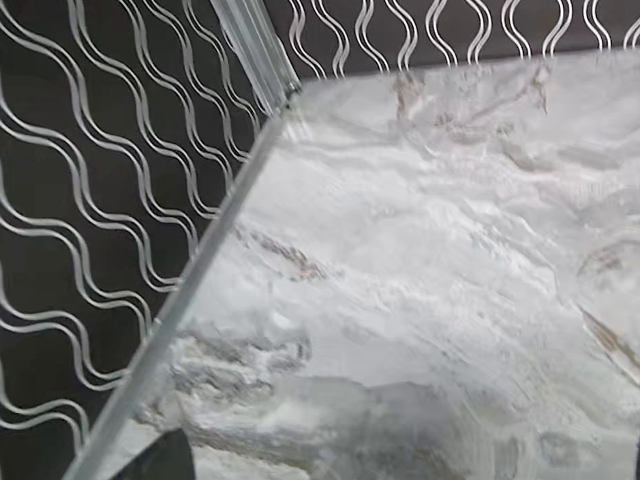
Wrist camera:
Estimate the camera's range to the point at (378, 1). Measure in cm. Return JSON. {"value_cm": 48.4}
Guess how far the point at (5, 267) is from the lens. Measure in cm. Return JSON. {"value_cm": 33.9}
Between the point at (5, 267) and the point at (62, 193), what's the distance in cm? Return JSON. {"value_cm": 5.8}
Depth check: which is nearer the camera, the point at (116, 422) or the point at (146, 78)? Return JSON. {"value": "point at (116, 422)"}
Estimate the distance between the camera and the point at (62, 193). Measure in cm. Return JSON. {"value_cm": 37.1}
Distance of the point at (204, 323) from the lens in cm? Return JSON. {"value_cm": 35.8}
I want to know how far the point at (591, 320) is from the camera. Measure in cm. Return JSON. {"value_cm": 24.5}
